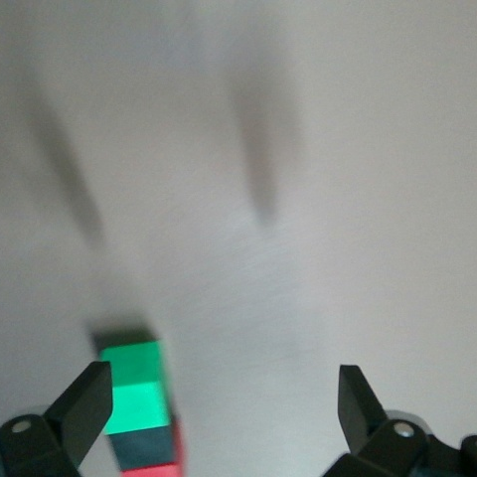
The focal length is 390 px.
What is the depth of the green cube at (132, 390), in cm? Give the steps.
Real span ≈ 4.7 cm
Edges: (126, 345), (138, 429)
Apparent span = √((138 - 126)² + (429 - 345)²) = 85 px
Distance from the camera = focal length · real span / apparent span = 390 · 4.7 / 85 = 21.6 cm
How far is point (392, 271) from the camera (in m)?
0.23
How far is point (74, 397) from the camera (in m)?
0.12
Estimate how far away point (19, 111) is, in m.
0.17
